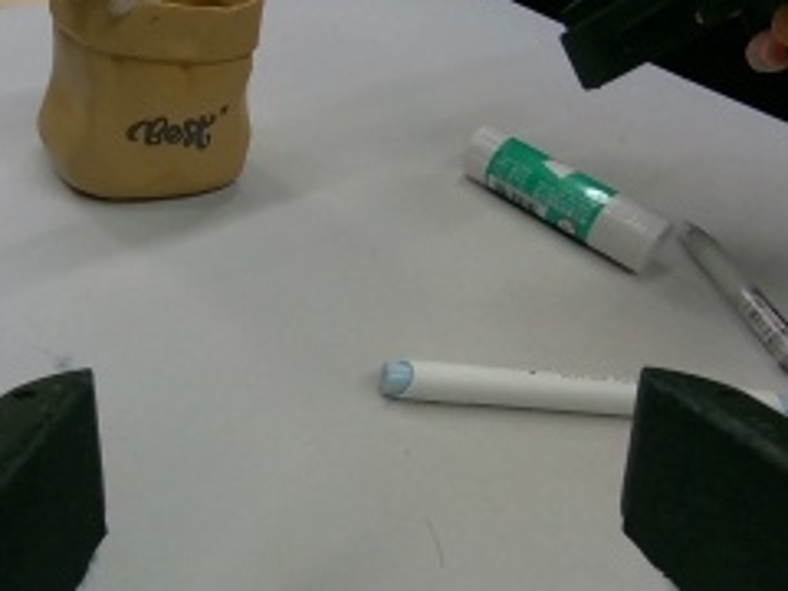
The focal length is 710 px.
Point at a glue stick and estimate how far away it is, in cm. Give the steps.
Pixel: (543, 185)
Edges: (470, 146), (655, 247)
Apparent size = √((655 − 470)² + (247 − 146)²) = 211 px
Real size ≈ 9.4 cm
Depth = focal length × real size / apparent size = 710 × 9.4 / 211 = 31.6 cm
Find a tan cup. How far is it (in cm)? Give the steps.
Pixel: (142, 116)
Edges: (50, 82), (247, 82)
Apparent size = 247 − 50 = 197 px
Real size ≈ 7.2 cm
Depth = focal length × real size / apparent size = 710 × 7.2 / 197 = 25.9 cm
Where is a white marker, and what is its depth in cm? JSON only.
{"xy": [421, 382], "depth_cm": 22.1}
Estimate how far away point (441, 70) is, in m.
0.452
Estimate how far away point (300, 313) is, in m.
0.252
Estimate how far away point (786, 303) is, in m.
0.316
